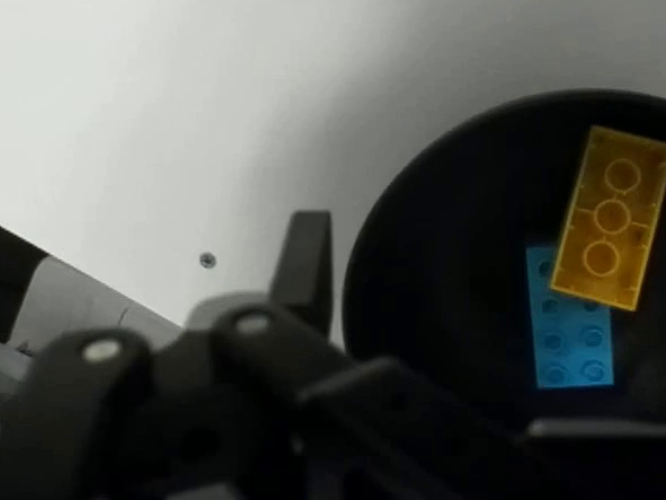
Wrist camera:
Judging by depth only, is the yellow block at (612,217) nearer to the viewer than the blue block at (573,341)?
Yep
